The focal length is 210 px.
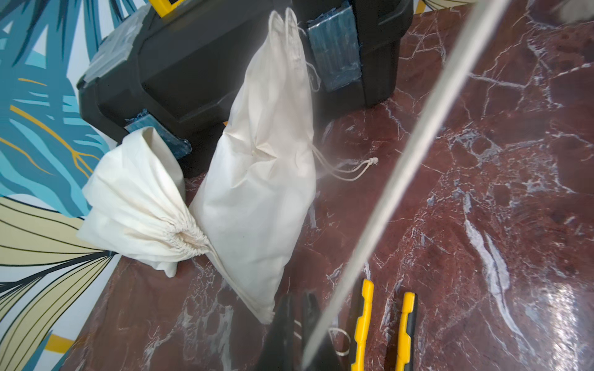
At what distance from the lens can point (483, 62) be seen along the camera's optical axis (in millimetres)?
276

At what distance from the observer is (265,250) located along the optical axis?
0.21 meters

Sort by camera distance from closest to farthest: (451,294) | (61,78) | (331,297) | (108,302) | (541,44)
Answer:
(451,294) → (331,297) → (541,44) → (61,78) → (108,302)

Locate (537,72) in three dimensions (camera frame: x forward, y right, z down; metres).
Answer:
(0.244, 0.284, -0.125)

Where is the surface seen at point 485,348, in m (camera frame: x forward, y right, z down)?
(0.172, 0.157, 0.128)

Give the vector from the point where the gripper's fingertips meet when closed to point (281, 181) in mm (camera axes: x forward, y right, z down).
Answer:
(133, -17, -54)

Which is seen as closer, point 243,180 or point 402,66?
point 243,180

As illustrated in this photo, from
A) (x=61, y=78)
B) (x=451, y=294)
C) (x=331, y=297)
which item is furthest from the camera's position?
(x=61, y=78)

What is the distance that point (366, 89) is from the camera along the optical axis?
0.907ft

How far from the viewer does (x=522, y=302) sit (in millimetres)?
175

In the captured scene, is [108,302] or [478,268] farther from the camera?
[108,302]

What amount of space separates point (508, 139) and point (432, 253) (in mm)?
147

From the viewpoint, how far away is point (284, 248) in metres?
0.23

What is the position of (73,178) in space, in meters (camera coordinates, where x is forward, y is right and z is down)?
(0.333, -0.359, -0.010)

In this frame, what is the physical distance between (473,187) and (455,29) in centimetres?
24.6

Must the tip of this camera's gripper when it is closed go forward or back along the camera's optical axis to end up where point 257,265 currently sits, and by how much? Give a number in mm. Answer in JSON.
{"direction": "forward", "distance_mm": 119}

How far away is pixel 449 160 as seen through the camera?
0.24 metres

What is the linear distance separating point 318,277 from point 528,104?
0.990 ft

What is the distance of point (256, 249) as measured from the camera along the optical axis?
213 mm

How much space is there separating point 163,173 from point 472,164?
1.120 feet

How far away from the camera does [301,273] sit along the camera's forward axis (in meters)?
0.25

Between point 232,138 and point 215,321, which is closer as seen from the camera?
point 232,138

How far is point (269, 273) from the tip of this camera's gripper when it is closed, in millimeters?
134

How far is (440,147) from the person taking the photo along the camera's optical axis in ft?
0.83

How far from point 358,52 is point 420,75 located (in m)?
0.14

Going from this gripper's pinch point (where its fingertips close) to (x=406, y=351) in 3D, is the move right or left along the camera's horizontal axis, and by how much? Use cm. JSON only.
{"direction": "right", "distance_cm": 9.3}

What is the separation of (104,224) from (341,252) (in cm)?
27.8
